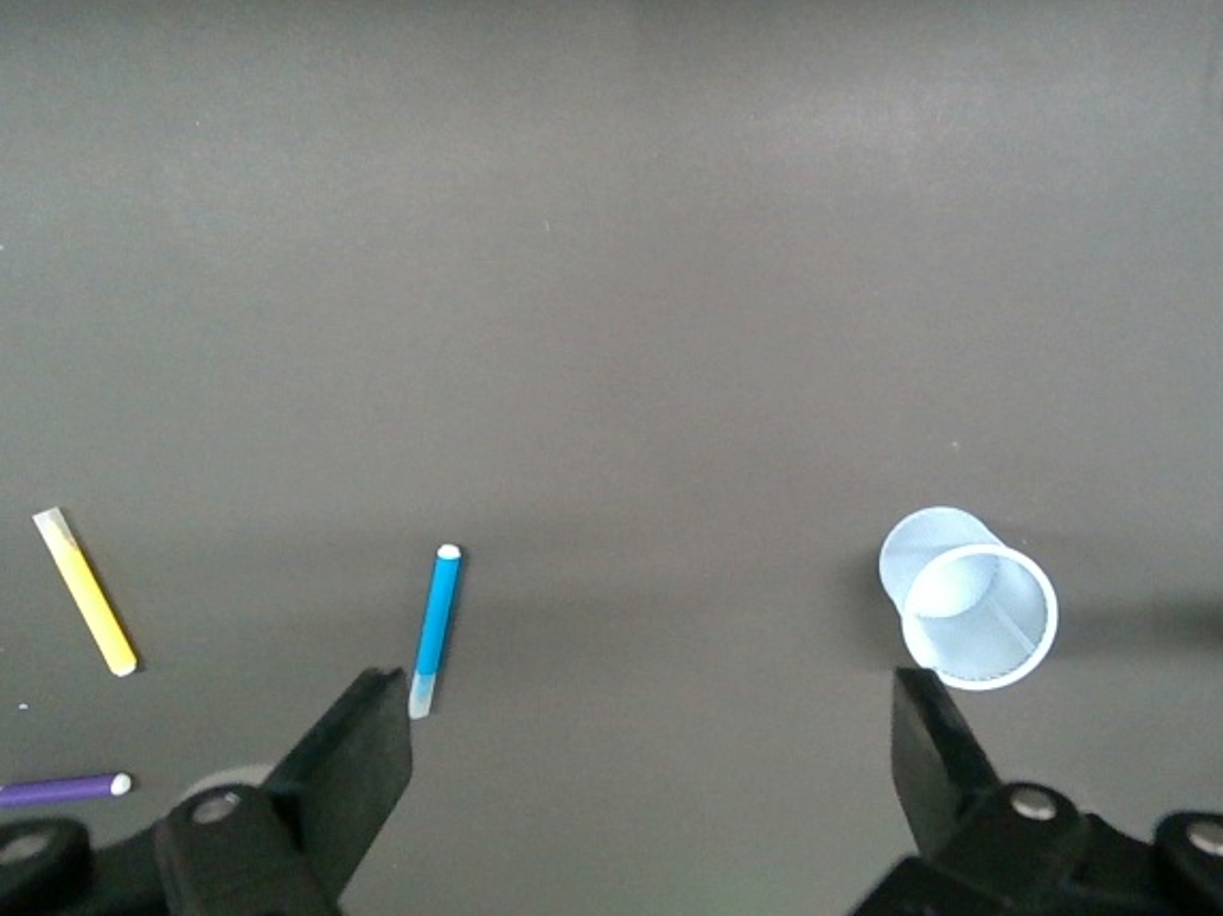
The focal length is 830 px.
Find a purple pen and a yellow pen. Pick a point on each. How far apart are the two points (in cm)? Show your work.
Purple pen: at (69, 788), depth ~ 62.2 cm
Yellow pen: at (54, 530), depth ~ 58.4 cm
Offset across the image ~ 20.3 cm
Depth offset = 62.2 - 58.4 = 3.8 cm
Total distance = sqrt(offset across the image**2 + depth offset**2) = sqrt(20.3**2 + 3.8**2) = 20.7 cm
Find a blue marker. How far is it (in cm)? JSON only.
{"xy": [449, 558], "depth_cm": 57.5}
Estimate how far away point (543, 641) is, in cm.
59.3
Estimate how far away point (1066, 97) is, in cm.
51.8
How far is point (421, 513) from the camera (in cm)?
58.0
